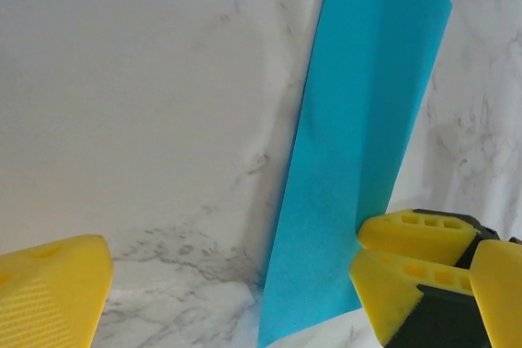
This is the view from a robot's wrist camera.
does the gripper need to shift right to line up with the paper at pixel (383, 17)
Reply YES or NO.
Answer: YES
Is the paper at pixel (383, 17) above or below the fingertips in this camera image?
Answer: above
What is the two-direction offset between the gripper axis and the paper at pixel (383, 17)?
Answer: 4.6cm right and 3.9cm up
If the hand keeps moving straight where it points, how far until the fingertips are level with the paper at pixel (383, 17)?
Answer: 12.5cm
